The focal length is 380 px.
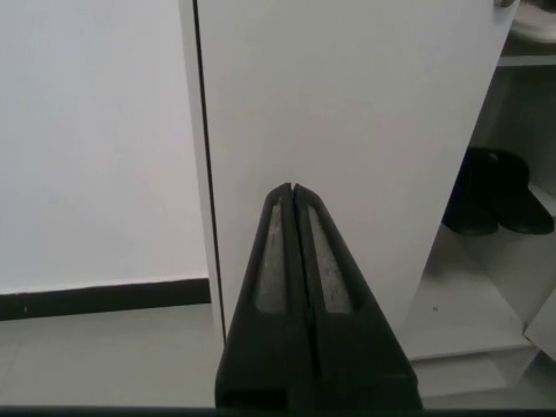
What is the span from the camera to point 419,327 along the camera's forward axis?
59.3 centimetres

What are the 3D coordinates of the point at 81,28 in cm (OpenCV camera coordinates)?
(-24.5, -22.5, 46.3)

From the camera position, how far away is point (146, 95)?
1.704 ft

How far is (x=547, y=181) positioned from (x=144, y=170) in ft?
1.921

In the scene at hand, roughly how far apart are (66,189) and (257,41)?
1.523ft

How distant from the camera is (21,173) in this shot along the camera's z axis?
554 millimetres

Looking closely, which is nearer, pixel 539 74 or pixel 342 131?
pixel 342 131

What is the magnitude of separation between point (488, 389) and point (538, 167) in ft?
1.241

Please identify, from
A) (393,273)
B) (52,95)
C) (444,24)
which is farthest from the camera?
(52,95)

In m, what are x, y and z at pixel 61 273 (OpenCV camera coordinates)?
(-0.391, 0.119, 0.667)

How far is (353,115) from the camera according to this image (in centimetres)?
29.8

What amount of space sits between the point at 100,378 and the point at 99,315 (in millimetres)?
128

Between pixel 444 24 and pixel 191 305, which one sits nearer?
pixel 444 24

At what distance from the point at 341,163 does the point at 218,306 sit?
0.630 ft

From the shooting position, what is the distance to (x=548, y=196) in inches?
20.98

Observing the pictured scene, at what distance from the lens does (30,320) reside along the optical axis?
704 millimetres

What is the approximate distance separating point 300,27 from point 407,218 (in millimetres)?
211

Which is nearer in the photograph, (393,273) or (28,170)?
(393,273)

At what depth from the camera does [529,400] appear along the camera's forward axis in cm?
64.9

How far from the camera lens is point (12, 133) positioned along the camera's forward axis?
1.706 feet

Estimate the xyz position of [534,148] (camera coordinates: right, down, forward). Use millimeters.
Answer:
(370, -86, 560)

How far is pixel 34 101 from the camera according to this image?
501 millimetres

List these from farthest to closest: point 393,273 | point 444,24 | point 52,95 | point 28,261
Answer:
1. point 28,261
2. point 52,95
3. point 393,273
4. point 444,24
